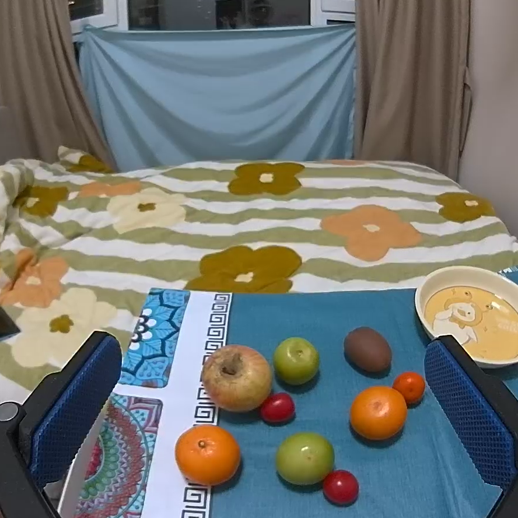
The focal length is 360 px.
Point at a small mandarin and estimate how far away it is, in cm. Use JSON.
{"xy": [410, 385], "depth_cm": 34.1}
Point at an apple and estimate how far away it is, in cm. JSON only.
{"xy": [237, 378], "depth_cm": 32.9}
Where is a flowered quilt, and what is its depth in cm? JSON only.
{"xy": [219, 226], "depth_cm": 106.6}
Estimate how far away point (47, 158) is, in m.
1.526
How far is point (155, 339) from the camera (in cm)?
44.0
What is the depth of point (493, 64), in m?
1.144
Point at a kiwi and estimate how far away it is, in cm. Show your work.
Position in the image: (368, 349)
Endpoints: (356, 369), (380, 333)
Span in pixels = sqrt((380 - 356)**2 + (369 - 333)**2) = 43 px
Real span ~ 5.0 cm
Depth = focal length * real span / span in pixels = 360 * 5.0 / 43 = 41.9 cm
